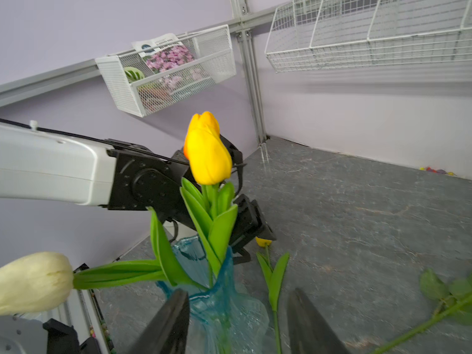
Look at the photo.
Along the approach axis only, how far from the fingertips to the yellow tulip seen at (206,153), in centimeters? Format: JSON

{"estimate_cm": 9.0}

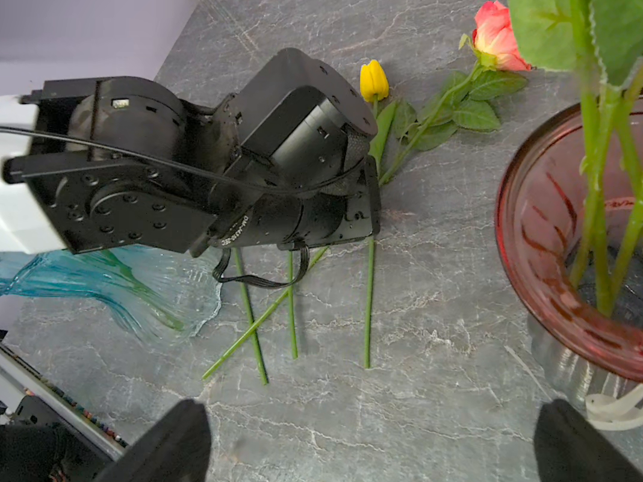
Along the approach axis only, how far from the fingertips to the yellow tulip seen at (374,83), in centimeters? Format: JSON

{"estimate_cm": 42.0}

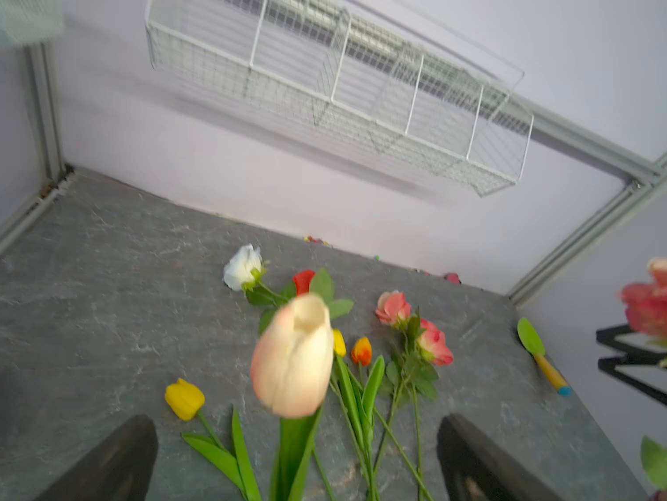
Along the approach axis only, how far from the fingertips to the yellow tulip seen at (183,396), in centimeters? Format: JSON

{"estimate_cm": 17.9}

